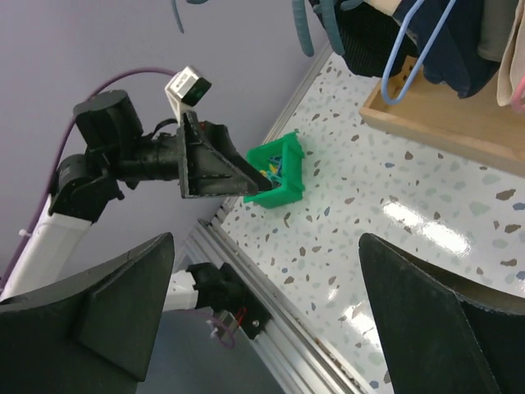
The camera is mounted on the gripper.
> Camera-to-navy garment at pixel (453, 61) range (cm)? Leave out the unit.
32
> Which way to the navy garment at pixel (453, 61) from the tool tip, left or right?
right
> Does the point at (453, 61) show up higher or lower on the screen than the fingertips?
higher
